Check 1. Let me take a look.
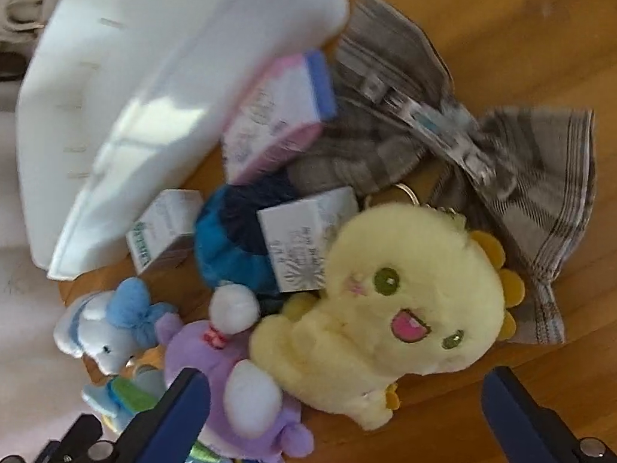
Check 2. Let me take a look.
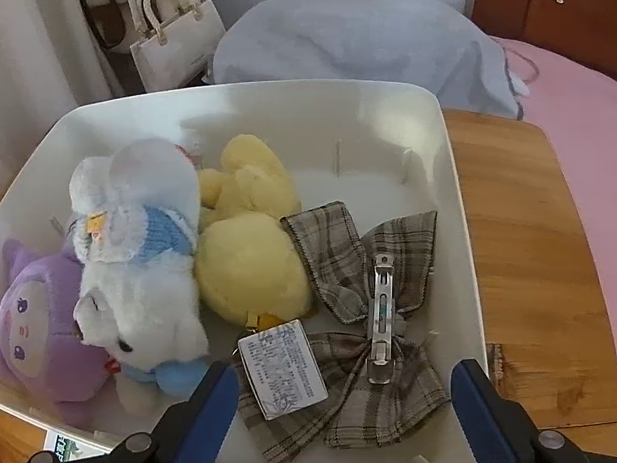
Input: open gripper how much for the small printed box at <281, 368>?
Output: About 3.3 cm
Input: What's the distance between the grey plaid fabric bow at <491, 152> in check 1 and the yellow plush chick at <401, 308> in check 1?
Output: About 7.5 cm
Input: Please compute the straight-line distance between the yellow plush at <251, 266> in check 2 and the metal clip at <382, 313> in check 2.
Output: About 7.5 cm
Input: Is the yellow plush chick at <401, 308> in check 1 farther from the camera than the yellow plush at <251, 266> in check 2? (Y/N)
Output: N
